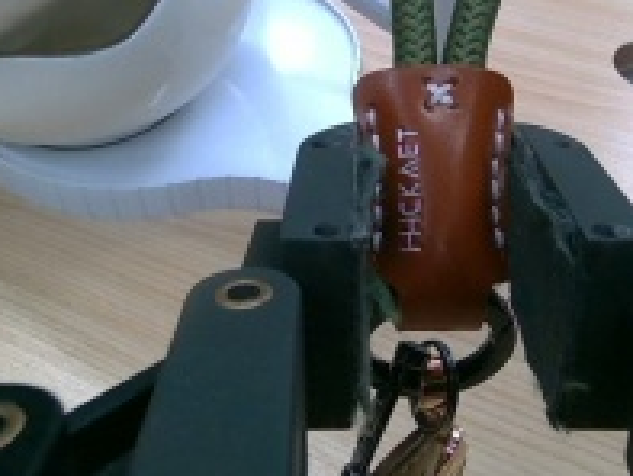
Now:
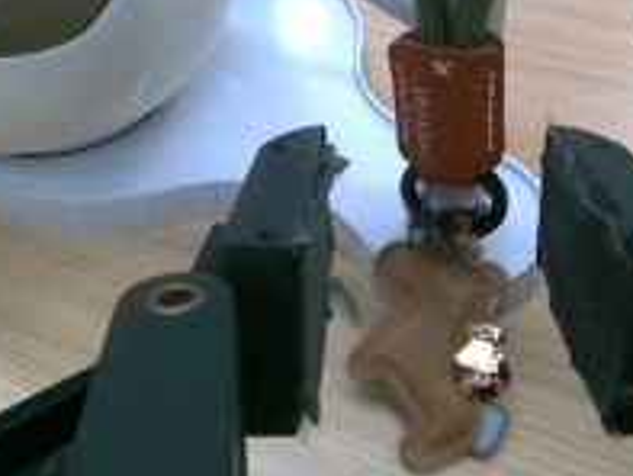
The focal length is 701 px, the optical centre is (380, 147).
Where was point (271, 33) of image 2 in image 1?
[277, 50]
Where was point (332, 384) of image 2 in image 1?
hidden
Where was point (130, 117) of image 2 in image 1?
[154, 116]
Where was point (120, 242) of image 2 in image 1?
[140, 227]
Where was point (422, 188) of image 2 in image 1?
moved
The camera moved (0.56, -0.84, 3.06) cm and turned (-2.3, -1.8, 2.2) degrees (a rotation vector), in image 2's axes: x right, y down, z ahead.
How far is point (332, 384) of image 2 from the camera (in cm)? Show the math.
Same point in image 1: hidden, so can't triangulate
Estimated depth ~ 18.3 cm
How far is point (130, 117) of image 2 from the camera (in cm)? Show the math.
Same point in image 1: (154, 116)
Lens distortion: small
Without the rotation = (154, 116) rotated by (2.3, 1.8, -2.2) degrees = (176, 96)
Parallax in x = 176 - 130 = 46 px
Pixels from centre = 176 - 380 = -204 px
Depth = (focal length * move right - pixels from centre * move ahead) / parallax = (701 * 0.56 - (-204) * 3.06) / 46 = (392.56 - (-624.24)) / 46 = 1016.8 / 46 = 22.1 cm
